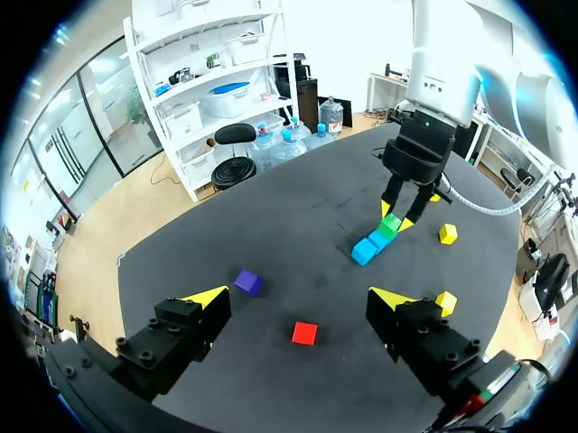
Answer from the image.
1. what is distance between the purple cube at (248, 282) and the counter at (272, 226)
Estimated: 0.133m.
2. How far off is the purple cube at (248, 282) from whoever took this picture?
About 0.278m.
3. How far does the counter at (272, 226) lie from the point of view of this shot?
It's 0.377m away.
4. So how far away from us is the red cube at (304, 333) in this picture?
0.226m.
5. If I'm looking through this camera, how far away is point (159, 194)?
Around 1.646m.
6. How far into the scene is point (316, 347), counting from the camera?
I'd say 0.234m.
7. In this picture, how far from the camera is point (170, 187)?
1.696m, roughly.
8. Point (275, 230) to the red cube at (304, 333), how far?
About 0.204m apart.
